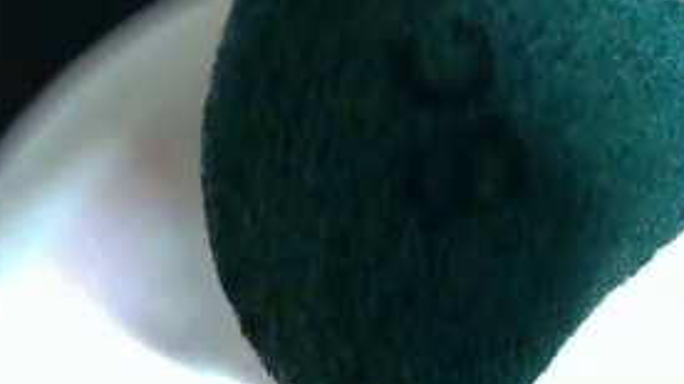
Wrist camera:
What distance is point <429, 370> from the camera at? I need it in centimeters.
7.6 cm
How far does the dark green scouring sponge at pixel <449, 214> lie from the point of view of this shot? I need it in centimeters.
7.5 cm
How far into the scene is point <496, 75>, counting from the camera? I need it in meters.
0.074 m
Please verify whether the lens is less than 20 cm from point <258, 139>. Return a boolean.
True
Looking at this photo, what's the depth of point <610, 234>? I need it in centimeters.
7.4 cm
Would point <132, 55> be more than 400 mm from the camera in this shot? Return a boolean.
False
